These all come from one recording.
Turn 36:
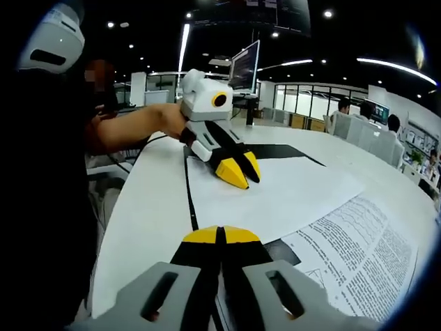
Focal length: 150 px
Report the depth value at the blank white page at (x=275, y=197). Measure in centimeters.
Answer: 18.1
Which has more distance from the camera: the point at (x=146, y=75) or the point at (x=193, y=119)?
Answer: point at (x=146, y=75)
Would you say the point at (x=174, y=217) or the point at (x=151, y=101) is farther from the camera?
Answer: point at (x=151, y=101)
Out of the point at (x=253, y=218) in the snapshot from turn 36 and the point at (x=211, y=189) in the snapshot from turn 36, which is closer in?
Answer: point at (x=253, y=218) in the snapshot from turn 36
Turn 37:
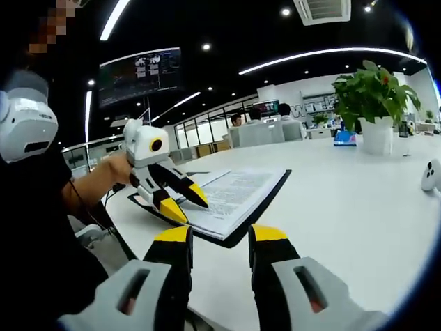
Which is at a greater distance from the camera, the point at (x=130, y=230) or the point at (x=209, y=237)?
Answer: point at (x=130, y=230)
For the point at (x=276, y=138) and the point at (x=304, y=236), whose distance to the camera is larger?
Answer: point at (x=276, y=138)
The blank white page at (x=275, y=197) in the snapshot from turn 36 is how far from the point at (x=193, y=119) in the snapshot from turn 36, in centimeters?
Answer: 16.7
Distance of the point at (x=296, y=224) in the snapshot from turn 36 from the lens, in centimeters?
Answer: 13.5
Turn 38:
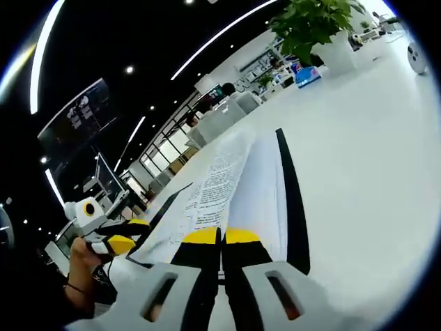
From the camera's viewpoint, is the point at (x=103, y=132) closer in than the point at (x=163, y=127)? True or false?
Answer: True
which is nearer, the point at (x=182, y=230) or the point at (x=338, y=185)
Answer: point at (x=338, y=185)
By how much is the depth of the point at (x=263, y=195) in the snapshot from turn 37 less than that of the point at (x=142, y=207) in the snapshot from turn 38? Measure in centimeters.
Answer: 51.6
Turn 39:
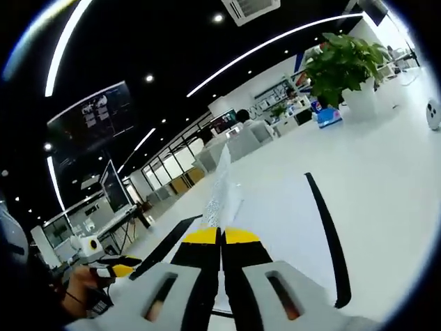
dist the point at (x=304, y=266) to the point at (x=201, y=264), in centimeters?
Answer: 13.9
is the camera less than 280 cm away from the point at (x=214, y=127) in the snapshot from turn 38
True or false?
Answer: True
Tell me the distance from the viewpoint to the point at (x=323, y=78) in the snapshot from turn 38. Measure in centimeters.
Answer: 40.8
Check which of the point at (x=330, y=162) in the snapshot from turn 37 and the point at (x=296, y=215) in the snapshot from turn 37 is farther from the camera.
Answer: point at (x=330, y=162) in the snapshot from turn 37
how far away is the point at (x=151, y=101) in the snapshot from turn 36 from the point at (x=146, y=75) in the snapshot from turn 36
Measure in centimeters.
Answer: 460.8
